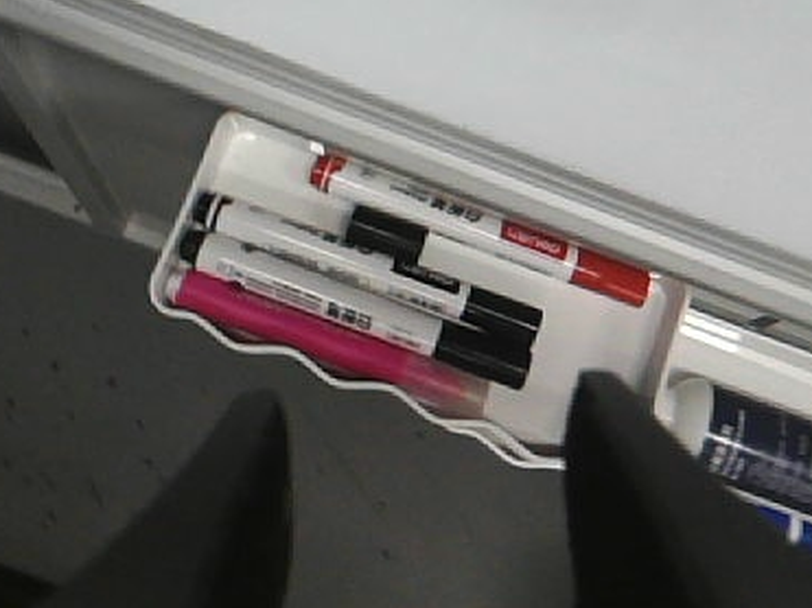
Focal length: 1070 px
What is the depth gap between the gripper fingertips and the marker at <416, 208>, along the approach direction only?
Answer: Approx. 30.1 cm.
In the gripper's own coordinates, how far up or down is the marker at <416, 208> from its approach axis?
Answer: Down 9.6 cm.
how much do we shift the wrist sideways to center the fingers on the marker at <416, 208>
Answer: Left 0.3 cm.
